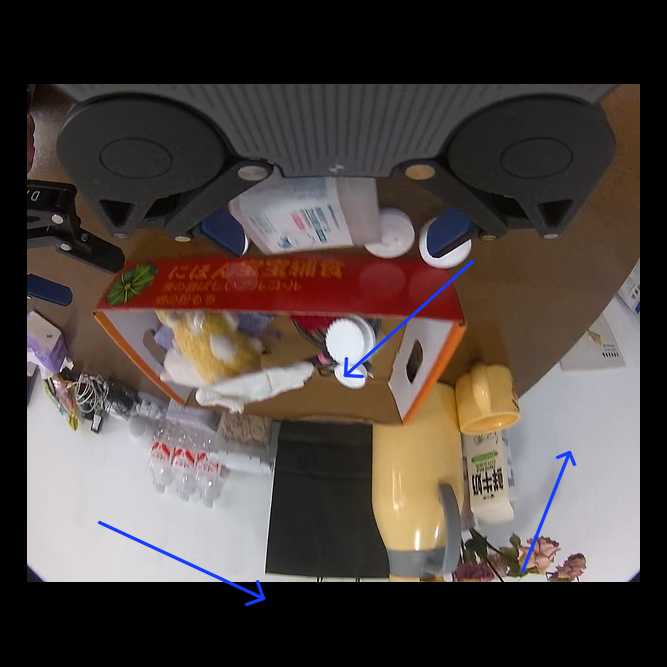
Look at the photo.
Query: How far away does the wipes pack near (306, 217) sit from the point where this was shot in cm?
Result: 15.0 cm
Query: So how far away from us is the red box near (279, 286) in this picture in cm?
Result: 20.4 cm
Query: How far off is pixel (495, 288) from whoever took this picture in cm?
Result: 25.2 cm
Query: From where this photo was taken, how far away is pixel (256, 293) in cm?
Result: 20.0 cm
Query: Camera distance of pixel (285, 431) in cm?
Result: 50.1 cm
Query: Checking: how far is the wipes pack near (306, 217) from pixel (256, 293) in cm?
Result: 7.4 cm
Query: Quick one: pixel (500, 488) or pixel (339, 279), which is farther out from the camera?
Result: Pixel (500, 488)
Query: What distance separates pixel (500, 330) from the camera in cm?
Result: 30.5 cm
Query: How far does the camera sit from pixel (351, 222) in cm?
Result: 15.6 cm
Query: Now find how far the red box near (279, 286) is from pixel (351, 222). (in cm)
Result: 7.6 cm
